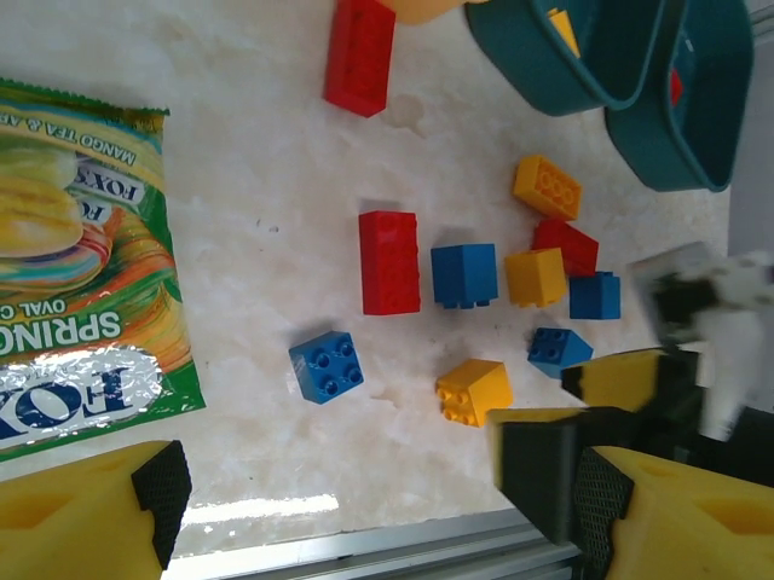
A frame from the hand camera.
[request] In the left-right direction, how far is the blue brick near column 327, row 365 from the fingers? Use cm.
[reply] 3.0cm left
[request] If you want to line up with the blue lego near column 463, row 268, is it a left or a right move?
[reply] right
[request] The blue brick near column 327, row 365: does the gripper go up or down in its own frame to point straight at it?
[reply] down
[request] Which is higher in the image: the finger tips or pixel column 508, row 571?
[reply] the finger tips
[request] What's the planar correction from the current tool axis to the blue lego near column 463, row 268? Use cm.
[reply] 5.3cm right and 5.0cm down
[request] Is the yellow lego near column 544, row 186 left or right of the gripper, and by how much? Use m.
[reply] 0.129m right
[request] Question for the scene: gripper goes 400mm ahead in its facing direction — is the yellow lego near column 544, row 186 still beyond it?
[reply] no
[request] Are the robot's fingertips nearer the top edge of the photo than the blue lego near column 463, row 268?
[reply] no
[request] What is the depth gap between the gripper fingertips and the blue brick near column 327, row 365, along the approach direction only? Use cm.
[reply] about 14.7cm
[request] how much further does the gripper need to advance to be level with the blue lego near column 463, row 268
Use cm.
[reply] about 21.9cm
